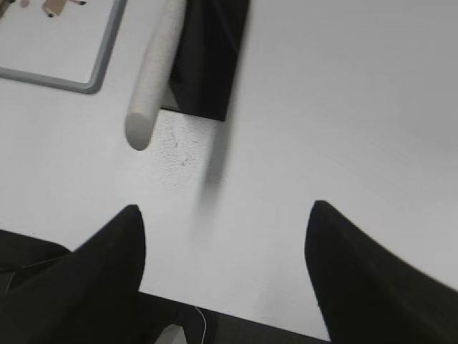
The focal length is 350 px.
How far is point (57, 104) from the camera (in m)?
0.385
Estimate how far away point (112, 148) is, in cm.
37.2
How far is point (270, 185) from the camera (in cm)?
36.0
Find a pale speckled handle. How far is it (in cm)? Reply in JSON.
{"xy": [159, 55], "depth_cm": 23.3}
